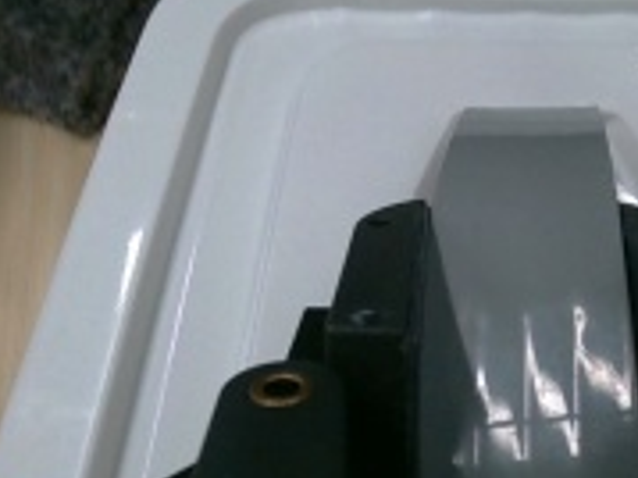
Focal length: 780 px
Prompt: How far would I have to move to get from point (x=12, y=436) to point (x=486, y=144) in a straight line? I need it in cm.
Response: 6.9 cm

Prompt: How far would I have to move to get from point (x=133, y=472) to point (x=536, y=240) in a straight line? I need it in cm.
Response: 5.8 cm

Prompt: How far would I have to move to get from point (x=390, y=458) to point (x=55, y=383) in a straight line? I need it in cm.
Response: 5.1 cm

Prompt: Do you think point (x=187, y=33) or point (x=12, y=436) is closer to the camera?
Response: point (x=12, y=436)

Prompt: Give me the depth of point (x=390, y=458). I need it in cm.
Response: 7.2 cm

